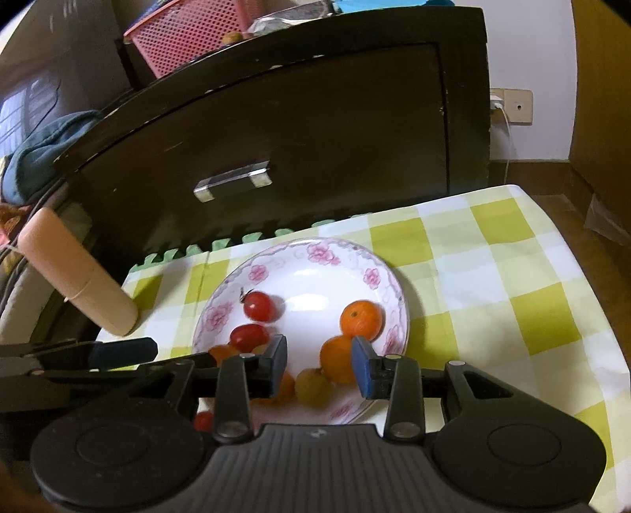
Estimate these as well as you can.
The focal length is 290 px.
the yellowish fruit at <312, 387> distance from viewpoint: 191 mm
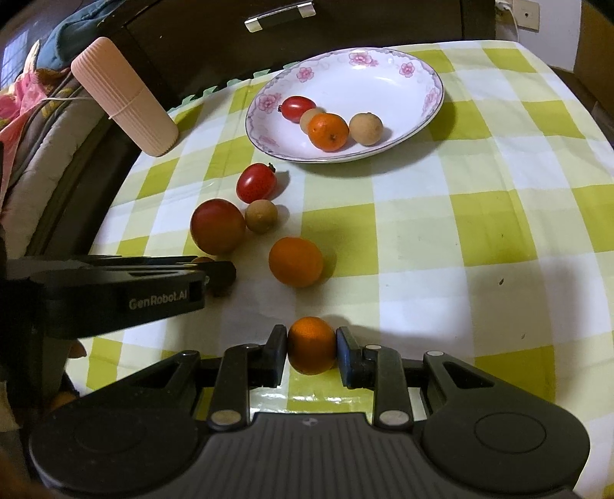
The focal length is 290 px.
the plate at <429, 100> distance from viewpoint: 193 mm
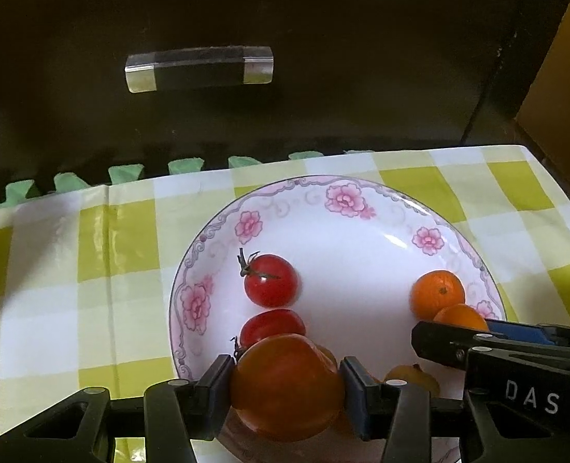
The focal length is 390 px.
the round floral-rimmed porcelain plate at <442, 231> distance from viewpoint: 229 mm
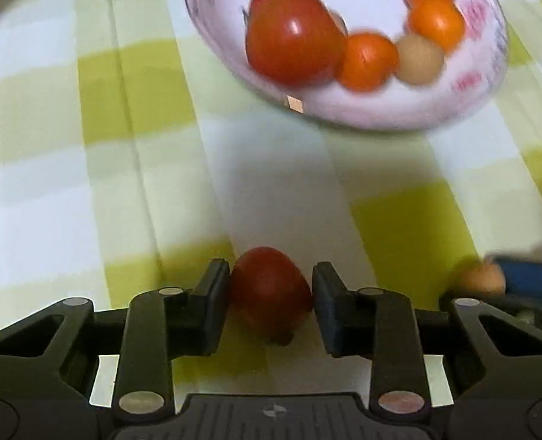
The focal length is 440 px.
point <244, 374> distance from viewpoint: 168 mm
